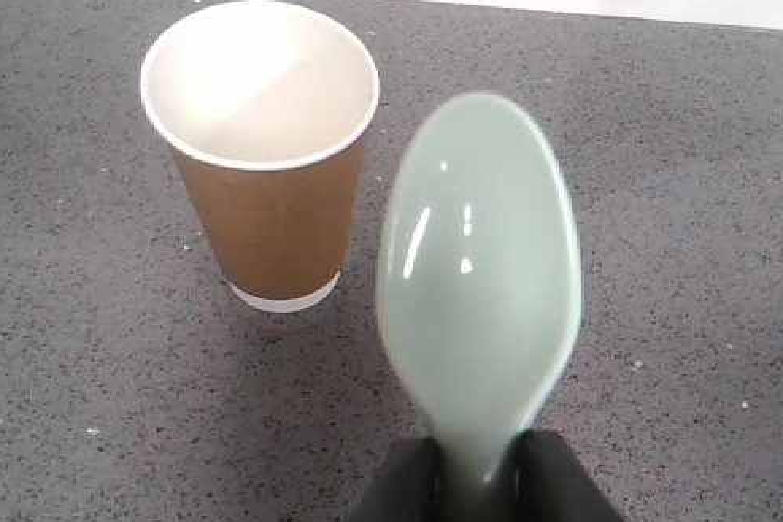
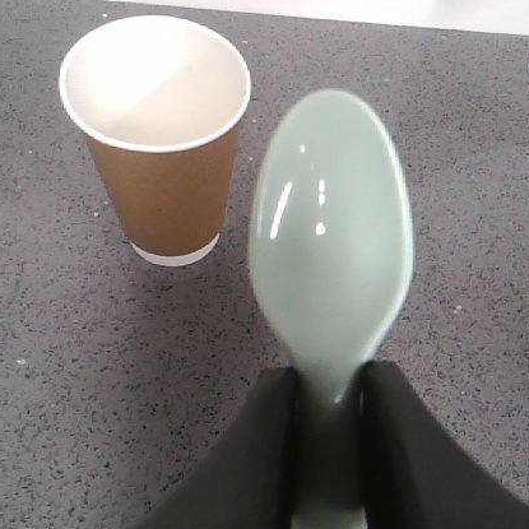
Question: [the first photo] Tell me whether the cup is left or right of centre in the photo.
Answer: left

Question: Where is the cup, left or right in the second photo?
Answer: left

